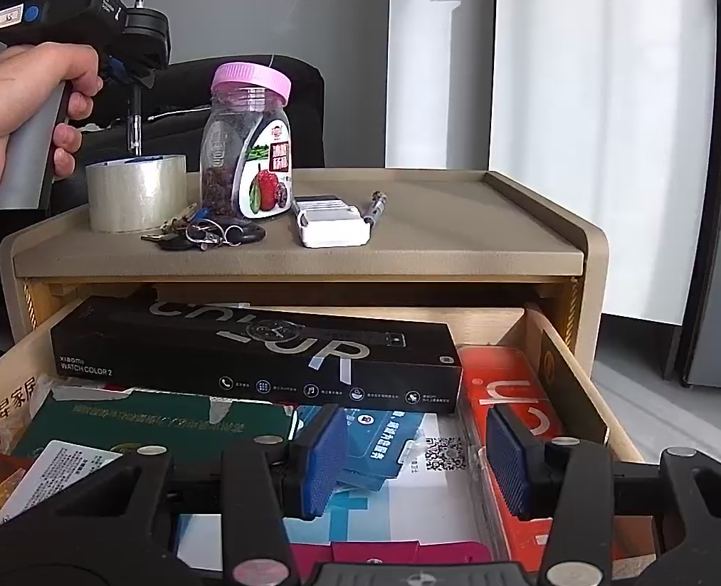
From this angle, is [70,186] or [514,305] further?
[70,186]

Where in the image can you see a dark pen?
(376, 206)

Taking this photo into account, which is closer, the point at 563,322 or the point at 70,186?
the point at 563,322

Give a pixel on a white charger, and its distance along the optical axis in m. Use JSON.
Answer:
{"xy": [332, 221], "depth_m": 0.329}

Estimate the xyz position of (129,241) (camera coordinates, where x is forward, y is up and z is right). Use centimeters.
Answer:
(36.6, 3.7, -17.2)

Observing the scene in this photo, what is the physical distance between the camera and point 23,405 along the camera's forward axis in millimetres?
309

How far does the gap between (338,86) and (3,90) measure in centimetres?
165.1

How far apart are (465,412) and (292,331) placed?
0.124m

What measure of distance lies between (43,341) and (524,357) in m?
0.356

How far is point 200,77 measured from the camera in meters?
1.627

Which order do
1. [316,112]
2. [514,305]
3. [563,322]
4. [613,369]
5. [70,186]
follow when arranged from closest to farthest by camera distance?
[563,322], [514,305], [70,186], [613,369], [316,112]

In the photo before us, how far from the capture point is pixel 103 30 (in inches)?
10.14

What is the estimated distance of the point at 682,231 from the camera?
909 millimetres

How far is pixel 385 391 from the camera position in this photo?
32.5cm

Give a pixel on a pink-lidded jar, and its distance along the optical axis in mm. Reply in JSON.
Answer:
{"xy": [250, 142], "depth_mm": 380}

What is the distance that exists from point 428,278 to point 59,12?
277 mm

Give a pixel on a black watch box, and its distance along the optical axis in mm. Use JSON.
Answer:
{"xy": [255, 353], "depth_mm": 318}

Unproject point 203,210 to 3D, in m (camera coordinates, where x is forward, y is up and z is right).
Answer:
(0.378, 0.060, -0.116)

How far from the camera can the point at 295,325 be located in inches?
14.07

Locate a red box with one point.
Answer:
(504, 396)

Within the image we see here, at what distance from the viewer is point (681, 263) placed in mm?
929

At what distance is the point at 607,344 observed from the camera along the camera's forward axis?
1175mm
